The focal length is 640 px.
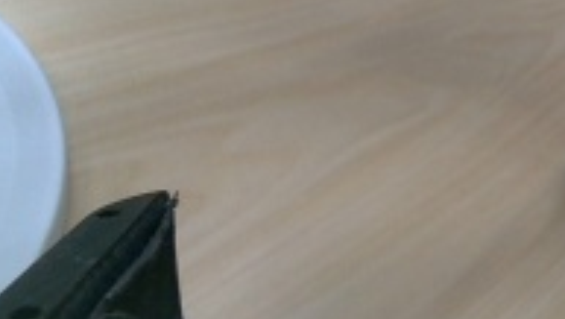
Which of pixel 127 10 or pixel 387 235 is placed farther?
pixel 127 10

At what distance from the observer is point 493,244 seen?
223 mm

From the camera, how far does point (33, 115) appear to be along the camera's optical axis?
197mm

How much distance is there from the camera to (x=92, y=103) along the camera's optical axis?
0.731 feet

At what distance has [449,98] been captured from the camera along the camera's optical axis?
279mm

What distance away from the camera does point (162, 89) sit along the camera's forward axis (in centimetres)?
23.6

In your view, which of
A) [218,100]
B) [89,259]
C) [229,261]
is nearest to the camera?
[89,259]

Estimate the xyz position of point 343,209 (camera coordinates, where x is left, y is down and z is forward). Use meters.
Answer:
(-0.022, 0.017, 0.217)

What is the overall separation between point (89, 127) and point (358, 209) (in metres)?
0.093

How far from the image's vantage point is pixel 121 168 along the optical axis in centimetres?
20.6

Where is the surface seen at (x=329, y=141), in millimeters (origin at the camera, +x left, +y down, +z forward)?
(-18, -6, 239)

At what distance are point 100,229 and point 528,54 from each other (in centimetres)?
29.2

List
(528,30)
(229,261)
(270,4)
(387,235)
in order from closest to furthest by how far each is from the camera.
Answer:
1. (229,261)
2. (387,235)
3. (270,4)
4. (528,30)

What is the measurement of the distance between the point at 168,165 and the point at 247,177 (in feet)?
0.085

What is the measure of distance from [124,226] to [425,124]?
0.193 m

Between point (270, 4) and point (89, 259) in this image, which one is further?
point (270, 4)

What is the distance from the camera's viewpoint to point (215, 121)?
231 mm

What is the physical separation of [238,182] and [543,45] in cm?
21.2

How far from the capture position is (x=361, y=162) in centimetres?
23.6

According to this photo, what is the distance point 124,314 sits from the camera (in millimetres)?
80

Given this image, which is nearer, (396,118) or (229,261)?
(229,261)

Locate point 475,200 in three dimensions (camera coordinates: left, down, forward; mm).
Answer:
(-74, 16, 237)

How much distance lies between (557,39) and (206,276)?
25.9 centimetres
